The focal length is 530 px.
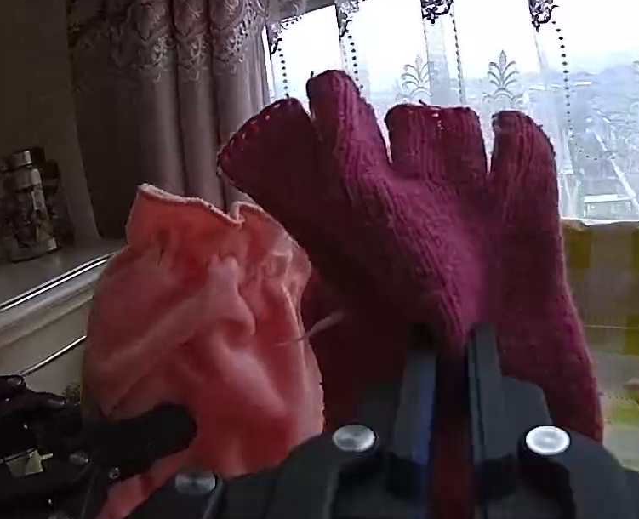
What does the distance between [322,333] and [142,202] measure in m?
0.082

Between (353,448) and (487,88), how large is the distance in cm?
72.4

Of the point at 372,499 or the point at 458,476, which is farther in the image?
the point at 458,476

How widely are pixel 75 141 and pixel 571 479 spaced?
1.193 m

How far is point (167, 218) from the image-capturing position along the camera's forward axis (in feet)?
0.584

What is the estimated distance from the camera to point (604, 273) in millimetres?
598

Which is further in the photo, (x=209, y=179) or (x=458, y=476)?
(x=209, y=179)

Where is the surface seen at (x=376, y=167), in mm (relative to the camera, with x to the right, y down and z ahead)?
(13, -22, 124)

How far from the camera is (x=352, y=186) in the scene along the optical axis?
12.0cm

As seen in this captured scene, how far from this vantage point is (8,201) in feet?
2.508

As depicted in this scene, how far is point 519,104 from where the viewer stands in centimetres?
68.2

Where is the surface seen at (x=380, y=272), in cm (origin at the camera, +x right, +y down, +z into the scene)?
(1.4, 0.3, 11.9)

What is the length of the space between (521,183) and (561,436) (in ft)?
0.229

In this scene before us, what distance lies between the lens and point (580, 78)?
1.962 ft

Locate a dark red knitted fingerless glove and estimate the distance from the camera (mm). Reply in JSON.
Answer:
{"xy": [440, 223], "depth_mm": 122}

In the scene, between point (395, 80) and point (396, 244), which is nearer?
point (396, 244)

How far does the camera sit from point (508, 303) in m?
0.117

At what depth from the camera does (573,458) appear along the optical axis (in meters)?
0.069
